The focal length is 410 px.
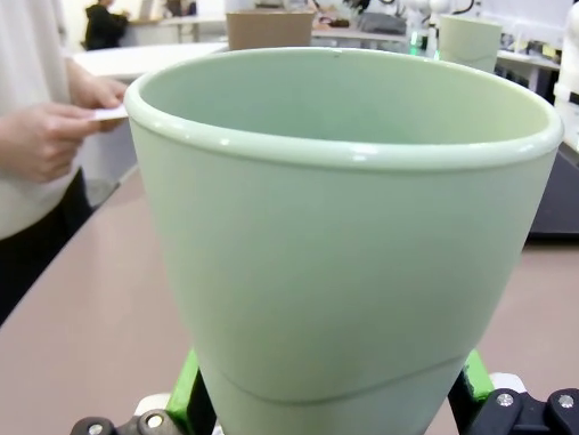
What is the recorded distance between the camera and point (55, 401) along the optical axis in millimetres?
182

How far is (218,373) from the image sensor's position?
0.084 m

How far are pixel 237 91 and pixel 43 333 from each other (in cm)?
21.2

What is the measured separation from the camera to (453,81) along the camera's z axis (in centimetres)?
9.8

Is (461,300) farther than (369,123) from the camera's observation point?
No

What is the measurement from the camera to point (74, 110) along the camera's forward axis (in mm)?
395

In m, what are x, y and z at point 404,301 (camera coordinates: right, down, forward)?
(0.018, 0.013, 0.061)

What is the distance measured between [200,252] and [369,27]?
233.1 centimetres

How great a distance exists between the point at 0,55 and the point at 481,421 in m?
0.542

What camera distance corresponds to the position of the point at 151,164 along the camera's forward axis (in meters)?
0.061

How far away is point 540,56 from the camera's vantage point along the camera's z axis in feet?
6.318

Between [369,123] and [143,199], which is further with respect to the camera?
[143,199]

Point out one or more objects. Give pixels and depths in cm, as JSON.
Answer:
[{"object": "cup", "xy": [340, 254], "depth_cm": 5.6}]

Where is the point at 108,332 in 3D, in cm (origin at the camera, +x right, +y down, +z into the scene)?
(-10.9, 7.0, 22.9)

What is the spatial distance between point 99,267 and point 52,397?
0.118 meters

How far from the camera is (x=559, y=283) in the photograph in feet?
0.859

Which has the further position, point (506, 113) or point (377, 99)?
point (377, 99)

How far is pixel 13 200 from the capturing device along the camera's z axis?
422 mm
